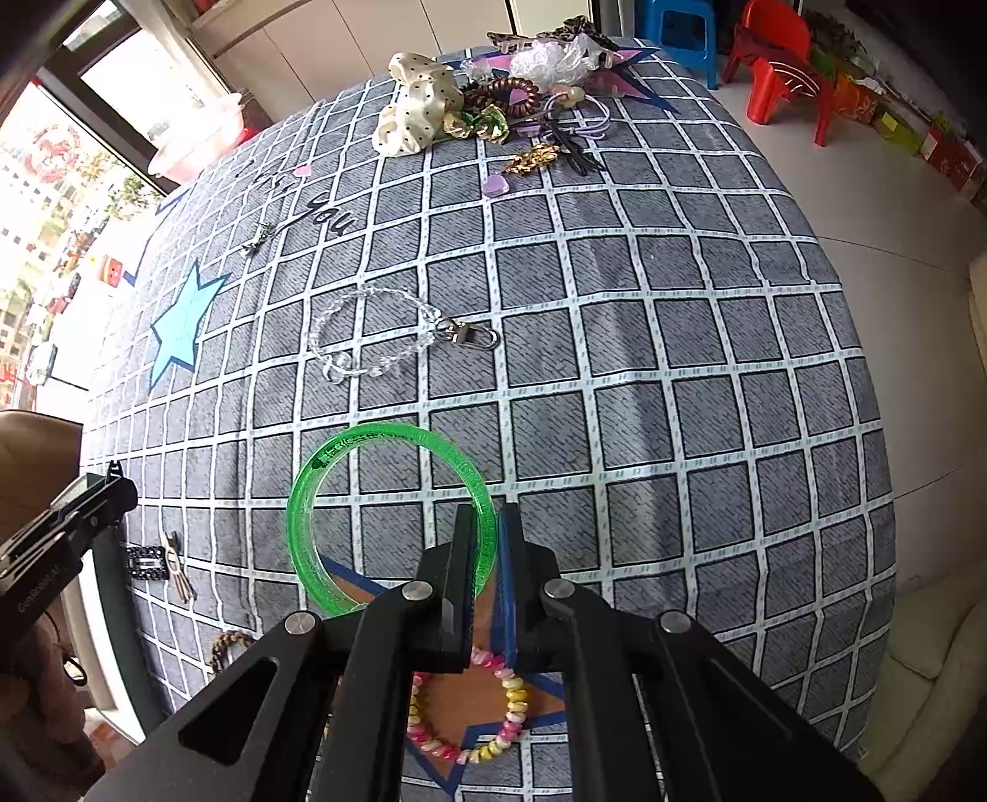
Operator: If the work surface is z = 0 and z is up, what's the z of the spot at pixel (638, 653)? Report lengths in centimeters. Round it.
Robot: 10 cm.
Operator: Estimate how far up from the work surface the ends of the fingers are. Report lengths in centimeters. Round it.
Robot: 4 cm.
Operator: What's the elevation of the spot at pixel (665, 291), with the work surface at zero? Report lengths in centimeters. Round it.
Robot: 0 cm.
